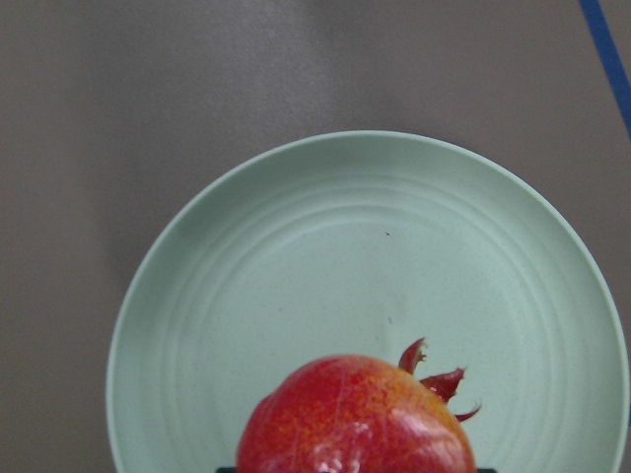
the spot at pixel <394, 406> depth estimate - 16.2 cm
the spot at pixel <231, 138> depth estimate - 23.8 cm
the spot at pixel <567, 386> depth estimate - 20.7 cm
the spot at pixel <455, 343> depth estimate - 22.1 cm
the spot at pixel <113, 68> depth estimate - 24.2 cm
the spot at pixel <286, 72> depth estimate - 24.0 cm
